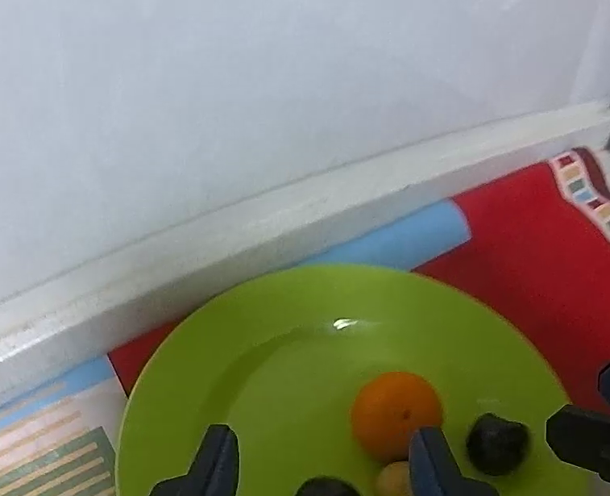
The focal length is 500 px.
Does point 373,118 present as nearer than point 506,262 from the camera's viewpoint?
Yes

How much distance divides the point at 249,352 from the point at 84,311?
8.5 cm

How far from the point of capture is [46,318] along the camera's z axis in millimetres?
215

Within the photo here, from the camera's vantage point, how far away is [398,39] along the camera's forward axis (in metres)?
0.248

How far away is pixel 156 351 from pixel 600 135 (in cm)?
46.8

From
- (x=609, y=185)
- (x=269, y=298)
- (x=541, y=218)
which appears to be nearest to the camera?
(x=269, y=298)

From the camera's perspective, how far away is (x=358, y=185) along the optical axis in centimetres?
29.3

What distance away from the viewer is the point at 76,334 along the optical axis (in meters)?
0.222

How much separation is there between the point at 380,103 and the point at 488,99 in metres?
0.107

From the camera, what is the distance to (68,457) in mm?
202

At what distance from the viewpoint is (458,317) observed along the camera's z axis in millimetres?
261

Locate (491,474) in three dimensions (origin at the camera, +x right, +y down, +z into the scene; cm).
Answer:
(8.6, 10.2, 19.9)

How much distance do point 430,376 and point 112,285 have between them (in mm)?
168

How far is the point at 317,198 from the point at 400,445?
0.145 metres

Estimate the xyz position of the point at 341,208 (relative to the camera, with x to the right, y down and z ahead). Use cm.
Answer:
(2.1, -2.3, 28.7)

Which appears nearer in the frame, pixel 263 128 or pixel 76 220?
pixel 76 220

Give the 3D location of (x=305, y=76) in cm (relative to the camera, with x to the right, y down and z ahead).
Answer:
(0.0, -8.4, 23.2)

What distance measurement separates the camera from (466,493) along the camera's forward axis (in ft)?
0.279

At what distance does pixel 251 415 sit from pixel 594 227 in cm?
31.3

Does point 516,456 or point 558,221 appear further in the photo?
point 558,221

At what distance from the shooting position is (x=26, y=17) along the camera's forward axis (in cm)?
14.1

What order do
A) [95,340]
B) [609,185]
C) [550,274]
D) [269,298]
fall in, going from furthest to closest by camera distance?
[609,185], [550,274], [269,298], [95,340]

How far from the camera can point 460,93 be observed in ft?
1.003
